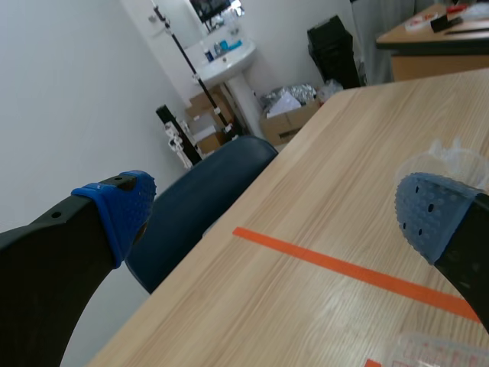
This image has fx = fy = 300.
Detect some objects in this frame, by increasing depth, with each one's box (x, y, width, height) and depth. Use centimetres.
orange tape strip: [233, 227, 247, 95], 30.7 cm
translucent plastic bag: [395, 138, 94, 53], 36.5 cm
wooden desk: [89, 70, 400, 297], 45.2 cm
dark blue chair: [126, 136, 151, 157], 68.0 cm
wooden desk: [377, 5, 112, 76], 90.6 cm
black pole: [156, 105, 46, 60], 193.2 cm
white pedestal sink: [197, 40, 67, 98], 226.4 cm
black trash bin: [307, 15, 54, 74], 227.7 cm
cardboard box: [197, 132, 30, 22], 234.5 cm
translucent plastic bag: [318, 80, 26, 24], 241.1 cm
cardboard box: [260, 100, 60, 46], 257.6 cm
cardboard box: [189, 85, 44, 27], 267.4 cm
cardboard box: [186, 95, 47, 33], 270.1 cm

